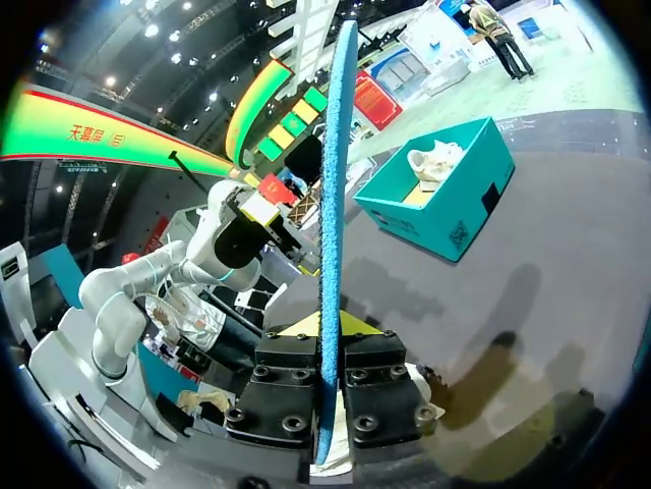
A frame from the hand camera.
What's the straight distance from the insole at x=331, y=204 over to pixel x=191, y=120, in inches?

Approximately 312 in.

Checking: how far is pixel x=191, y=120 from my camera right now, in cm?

The depth is 534 cm.

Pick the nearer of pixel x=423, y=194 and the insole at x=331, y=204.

The insole at x=331, y=204.

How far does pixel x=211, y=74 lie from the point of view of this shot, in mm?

It's 4401 mm away.

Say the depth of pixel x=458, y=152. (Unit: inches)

17 in.

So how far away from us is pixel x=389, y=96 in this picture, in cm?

That's 619 cm.

